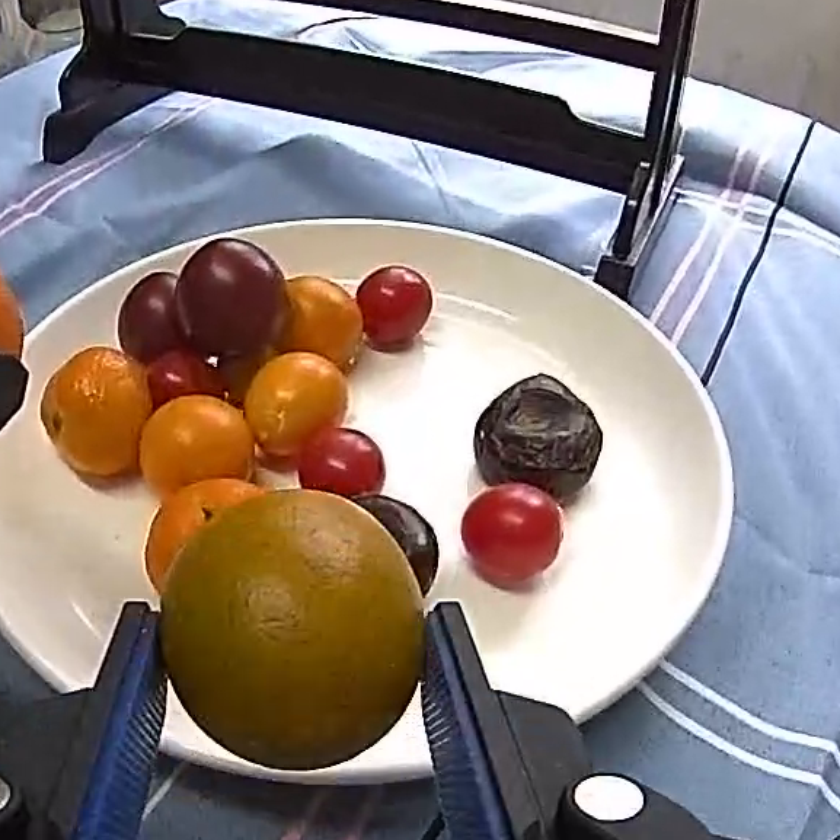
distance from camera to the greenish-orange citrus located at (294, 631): 10.8 centimeters
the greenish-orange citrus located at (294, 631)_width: 3.5 centimeters
